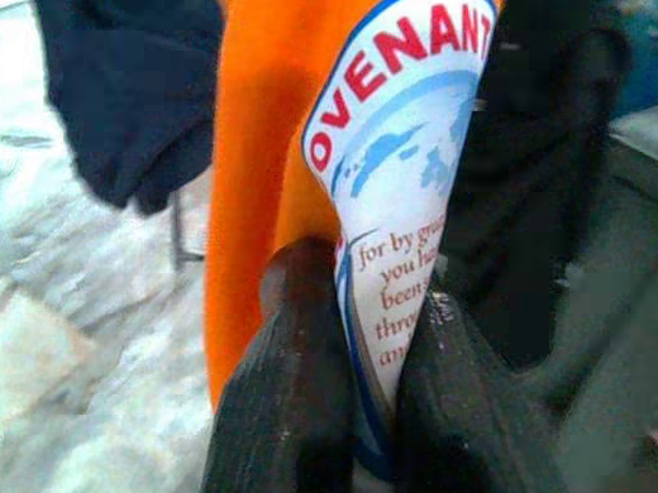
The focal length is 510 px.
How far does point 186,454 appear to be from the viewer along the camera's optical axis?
0.861m

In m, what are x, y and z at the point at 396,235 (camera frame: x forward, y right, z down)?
(0.061, 0.008, -0.001)

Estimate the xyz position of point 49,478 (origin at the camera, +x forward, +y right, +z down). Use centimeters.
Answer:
(80.6, -44.9, 37.3)

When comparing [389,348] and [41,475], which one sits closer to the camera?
[389,348]

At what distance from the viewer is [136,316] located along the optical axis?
3.471ft

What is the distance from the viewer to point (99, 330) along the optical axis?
3.344 feet

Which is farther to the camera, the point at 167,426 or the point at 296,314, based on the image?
the point at 167,426

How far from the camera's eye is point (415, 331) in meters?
0.065

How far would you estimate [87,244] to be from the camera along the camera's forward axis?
3.912ft

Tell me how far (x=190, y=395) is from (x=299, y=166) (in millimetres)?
935

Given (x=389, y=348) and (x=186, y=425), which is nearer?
(x=389, y=348)

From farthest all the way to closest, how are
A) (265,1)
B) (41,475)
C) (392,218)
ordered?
(41,475) → (265,1) → (392,218)

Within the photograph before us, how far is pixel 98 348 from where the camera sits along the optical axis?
3.245 feet

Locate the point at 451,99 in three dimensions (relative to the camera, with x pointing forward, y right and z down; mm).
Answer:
(61, 14, -17)

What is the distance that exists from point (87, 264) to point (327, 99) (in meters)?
1.213

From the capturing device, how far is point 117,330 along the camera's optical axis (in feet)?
3.363

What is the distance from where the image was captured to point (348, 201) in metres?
0.062

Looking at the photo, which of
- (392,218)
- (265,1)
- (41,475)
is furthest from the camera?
(41,475)

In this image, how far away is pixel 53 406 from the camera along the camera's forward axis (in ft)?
2.925

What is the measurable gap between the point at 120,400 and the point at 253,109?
94.6 centimetres

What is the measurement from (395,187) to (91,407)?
38.89 inches

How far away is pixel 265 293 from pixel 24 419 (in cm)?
98.8

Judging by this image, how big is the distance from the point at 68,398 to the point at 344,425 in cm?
100.3
